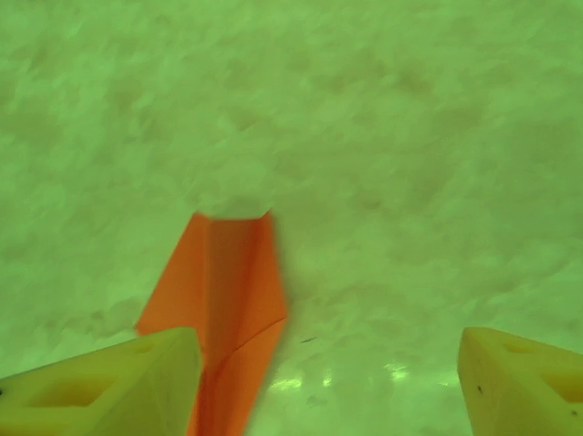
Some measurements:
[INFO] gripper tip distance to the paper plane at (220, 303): 23 centimeters.
